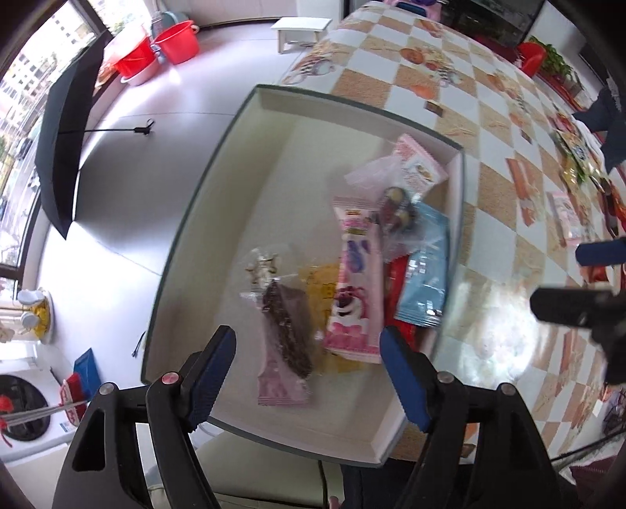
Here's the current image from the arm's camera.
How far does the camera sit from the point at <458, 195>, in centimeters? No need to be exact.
17 cm
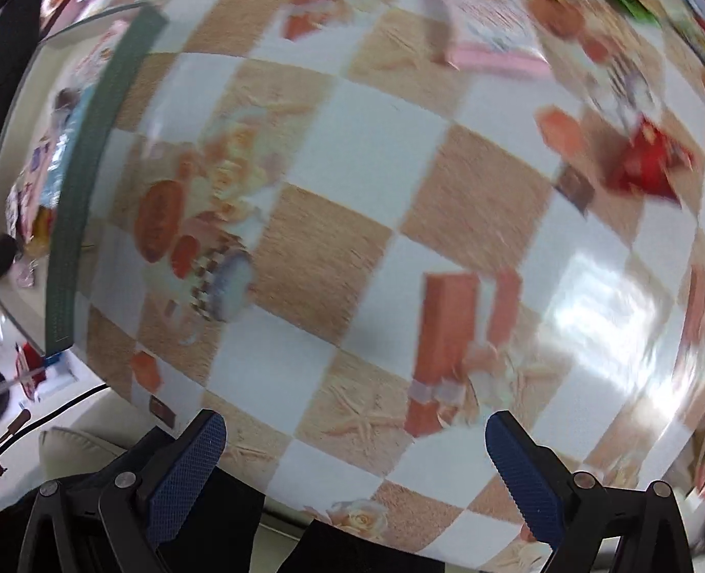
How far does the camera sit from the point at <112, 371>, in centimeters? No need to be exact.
18 cm
